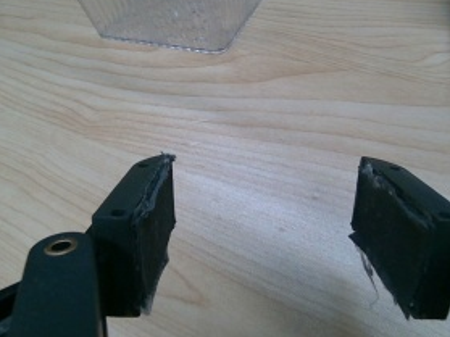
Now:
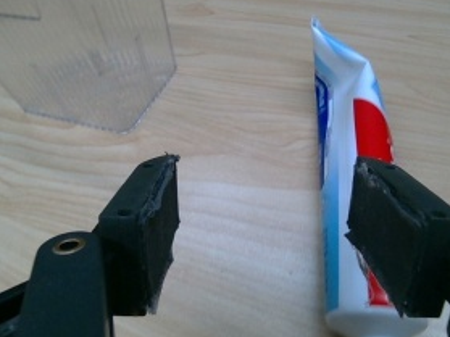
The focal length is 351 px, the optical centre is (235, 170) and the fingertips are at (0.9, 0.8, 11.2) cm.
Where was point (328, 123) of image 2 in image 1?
out of view
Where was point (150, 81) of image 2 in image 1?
[240, 0]
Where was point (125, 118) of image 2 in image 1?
[216, 38]
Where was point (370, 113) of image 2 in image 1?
out of view
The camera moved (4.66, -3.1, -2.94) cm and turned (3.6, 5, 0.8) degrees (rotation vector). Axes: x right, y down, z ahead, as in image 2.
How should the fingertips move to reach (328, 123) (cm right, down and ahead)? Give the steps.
In image 1: out of view, so can't triangulate
Depth by eye: about 20.1 cm
Right of the camera = (x - centre x) * depth / focal length = (328 - 235) * 20.1 / 351 = 5.3 cm
Down from the camera = (y - centre y) * depth / focal length = (123 - 170) * 20.1 / 351 = -2.7 cm
From the fingertips = (right, down, depth) - fingertips = (5.3, -2.7, 20.1) - (0.9, 0.8, 11.2) = (4.4, -3.5, 8.9) cm
Is that point where the fingertips would close? no
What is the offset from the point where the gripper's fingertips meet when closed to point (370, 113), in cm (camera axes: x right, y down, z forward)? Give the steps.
In image 1: out of view, so can't triangulate
Depth by eye: about 17.5 cm
Right of the camera = (x - centre x) * depth / focal length = (370 - 235) * 17.5 / 351 = 6.7 cm
Down from the camera = (y - centre y) * depth / focal length = (113 - 170) * 17.5 / 351 = -2.8 cm
From the fingertips = (right, down, depth) - fingertips = (6.7, -2.8, 17.5) - (0.9, 0.8, 11.2) = (5.8, -3.6, 6.3) cm
Is that point where the fingertips would close? no
